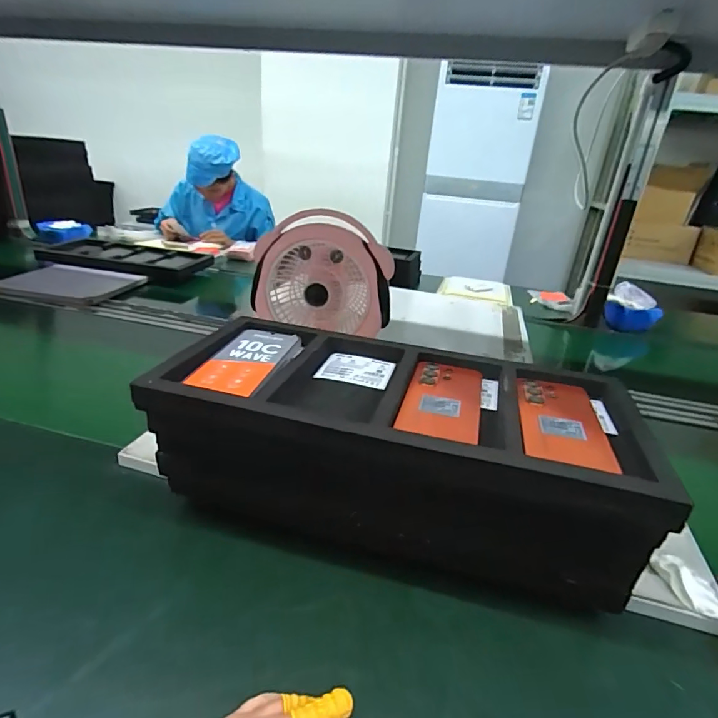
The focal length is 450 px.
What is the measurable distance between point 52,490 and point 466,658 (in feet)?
1.683

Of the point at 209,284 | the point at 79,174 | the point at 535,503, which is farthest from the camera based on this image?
the point at 79,174

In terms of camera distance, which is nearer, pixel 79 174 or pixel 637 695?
pixel 637 695

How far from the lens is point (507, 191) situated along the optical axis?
7.118 ft

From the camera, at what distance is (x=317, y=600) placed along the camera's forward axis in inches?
17.39

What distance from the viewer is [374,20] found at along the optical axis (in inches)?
40.00

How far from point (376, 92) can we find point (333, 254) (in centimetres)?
118.0

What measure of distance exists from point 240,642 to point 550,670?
10.80 inches

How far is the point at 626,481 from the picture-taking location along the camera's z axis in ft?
1.145

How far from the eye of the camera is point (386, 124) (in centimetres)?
183.0

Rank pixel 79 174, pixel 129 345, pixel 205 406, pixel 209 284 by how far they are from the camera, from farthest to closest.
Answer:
pixel 79 174, pixel 209 284, pixel 129 345, pixel 205 406

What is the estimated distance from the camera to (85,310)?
109.7 cm

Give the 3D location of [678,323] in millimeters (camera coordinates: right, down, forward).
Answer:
(1188, -134, 1677)

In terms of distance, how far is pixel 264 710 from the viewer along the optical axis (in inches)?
12.98

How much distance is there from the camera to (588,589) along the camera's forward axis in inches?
16.45

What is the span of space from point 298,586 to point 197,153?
1684 millimetres

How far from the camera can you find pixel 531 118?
6.725 ft

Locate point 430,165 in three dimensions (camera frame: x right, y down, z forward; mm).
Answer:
(383, -1037, 2414)

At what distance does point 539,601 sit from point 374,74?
5.443 ft

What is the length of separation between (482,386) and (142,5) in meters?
1.248

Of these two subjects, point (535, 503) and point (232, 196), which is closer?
point (535, 503)

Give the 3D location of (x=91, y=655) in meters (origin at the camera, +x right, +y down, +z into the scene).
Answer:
(-0.230, 0.255, 0.388)

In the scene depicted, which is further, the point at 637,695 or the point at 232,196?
the point at 232,196
